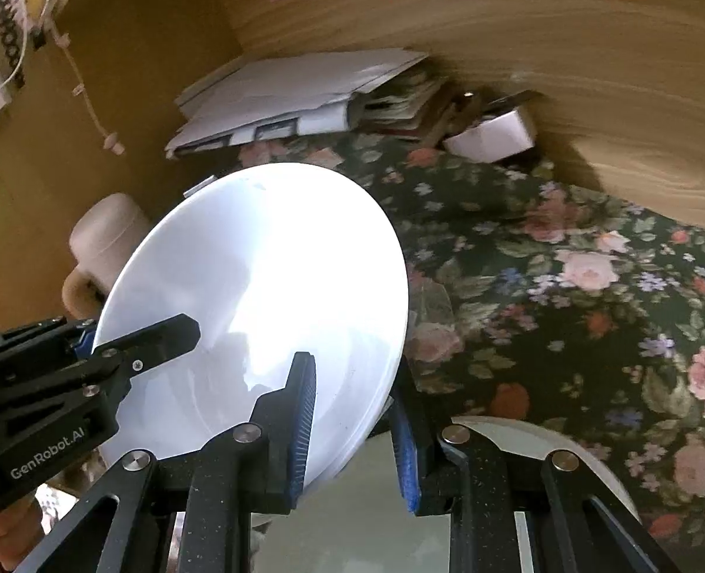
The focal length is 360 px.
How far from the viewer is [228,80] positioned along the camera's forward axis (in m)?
0.358

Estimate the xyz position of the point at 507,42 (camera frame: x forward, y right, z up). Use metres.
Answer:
(0.242, 0.137, 0.210)

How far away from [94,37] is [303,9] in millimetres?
227

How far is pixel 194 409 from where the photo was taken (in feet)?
0.479

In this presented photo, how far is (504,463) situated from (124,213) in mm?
327

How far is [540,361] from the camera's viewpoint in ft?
0.694

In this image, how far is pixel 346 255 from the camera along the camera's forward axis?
14.0cm

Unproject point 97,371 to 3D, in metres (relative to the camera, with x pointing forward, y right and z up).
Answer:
(0.107, -0.093, -0.032)

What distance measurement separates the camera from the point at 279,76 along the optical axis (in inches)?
12.24

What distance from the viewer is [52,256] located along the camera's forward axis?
273 millimetres

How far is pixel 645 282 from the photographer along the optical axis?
0.715 feet

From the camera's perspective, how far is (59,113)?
0.764ft

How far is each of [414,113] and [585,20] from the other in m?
0.174

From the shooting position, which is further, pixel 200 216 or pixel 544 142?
pixel 544 142

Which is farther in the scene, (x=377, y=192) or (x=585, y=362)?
(x=377, y=192)

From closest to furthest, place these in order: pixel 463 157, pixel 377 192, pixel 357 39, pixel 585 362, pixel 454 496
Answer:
pixel 454 496 → pixel 585 362 → pixel 463 157 → pixel 377 192 → pixel 357 39

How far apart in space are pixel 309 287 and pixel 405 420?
0.267 ft

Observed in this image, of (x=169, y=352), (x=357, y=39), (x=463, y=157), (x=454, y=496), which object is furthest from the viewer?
(x=357, y=39)

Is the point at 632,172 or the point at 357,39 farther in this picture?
the point at 357,39

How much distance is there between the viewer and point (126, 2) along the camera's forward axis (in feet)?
0.791

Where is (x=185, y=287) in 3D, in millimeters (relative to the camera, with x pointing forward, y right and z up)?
(165, -82, -1)

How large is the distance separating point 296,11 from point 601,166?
1.178ft

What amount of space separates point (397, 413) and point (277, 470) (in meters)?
0.034
